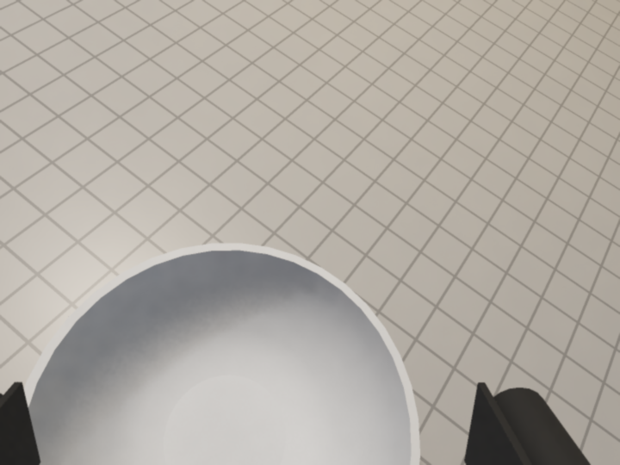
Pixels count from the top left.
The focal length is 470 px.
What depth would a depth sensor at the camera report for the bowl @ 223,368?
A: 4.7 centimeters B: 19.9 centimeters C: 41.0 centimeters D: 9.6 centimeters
B: 19.9 centimeters
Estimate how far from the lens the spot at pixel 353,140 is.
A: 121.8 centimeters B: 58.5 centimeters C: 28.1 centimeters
C: 28.1 centimeters
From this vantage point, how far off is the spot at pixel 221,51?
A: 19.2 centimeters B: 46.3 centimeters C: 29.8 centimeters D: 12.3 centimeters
C: 29.8 centimeters
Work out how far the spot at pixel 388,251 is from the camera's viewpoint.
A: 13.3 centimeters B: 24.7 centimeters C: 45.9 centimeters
B: 24.7 centimeters
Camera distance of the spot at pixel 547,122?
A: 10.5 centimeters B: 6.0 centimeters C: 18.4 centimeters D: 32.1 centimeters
D: 32.1 centimeters
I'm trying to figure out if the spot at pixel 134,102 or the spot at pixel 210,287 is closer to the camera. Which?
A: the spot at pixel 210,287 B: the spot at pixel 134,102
A: the spot at pixel 210,287
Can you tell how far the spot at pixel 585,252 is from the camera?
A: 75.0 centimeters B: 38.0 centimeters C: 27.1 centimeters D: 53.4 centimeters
C: 27.1 centimeters
